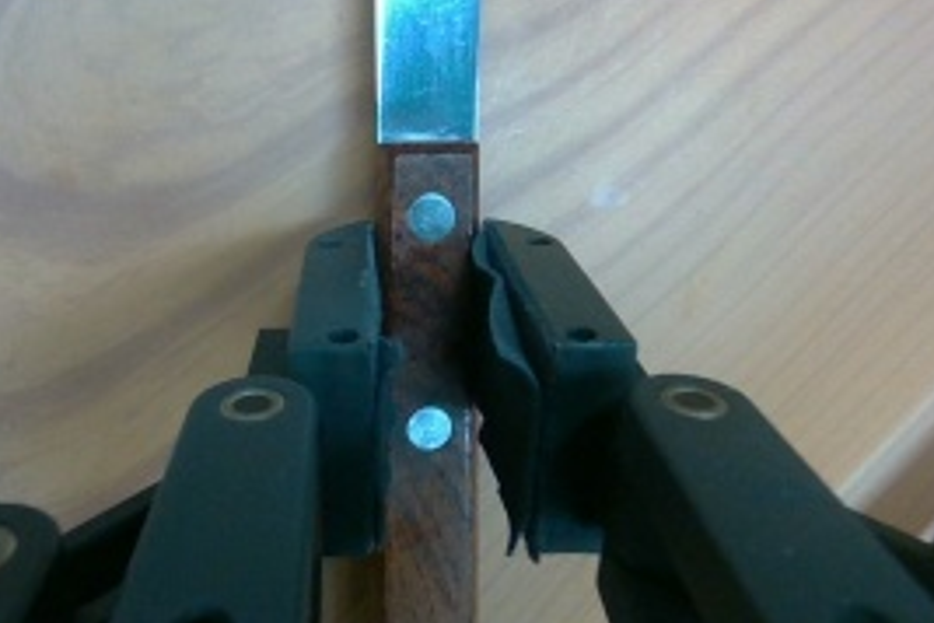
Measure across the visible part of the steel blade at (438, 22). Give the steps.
Real size ≈ 1.3 cm
Edges: (376, 22), (477, 22)
Size in pixels = 477 − 376 = 101 px
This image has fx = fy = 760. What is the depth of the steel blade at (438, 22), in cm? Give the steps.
Distance from the camera = focal length × real size / size in pixels = 760 × 1.3 / 101 = 9.8 cm
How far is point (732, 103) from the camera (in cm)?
12.3
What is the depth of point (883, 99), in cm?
13.1
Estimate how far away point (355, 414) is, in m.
0.08
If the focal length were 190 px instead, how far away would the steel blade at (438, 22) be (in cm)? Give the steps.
Distance from the camera = focal length × real size / size in pixels = 190 × 1.3 / 101 = 2.4 cm
